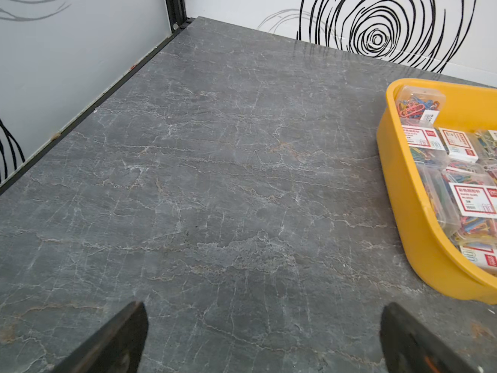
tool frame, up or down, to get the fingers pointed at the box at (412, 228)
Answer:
Down
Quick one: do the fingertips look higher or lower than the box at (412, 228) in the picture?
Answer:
Lower
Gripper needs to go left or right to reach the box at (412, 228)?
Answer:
Right
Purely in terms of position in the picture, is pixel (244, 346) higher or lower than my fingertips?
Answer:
Lower
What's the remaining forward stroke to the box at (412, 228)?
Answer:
Roughly 118 mm
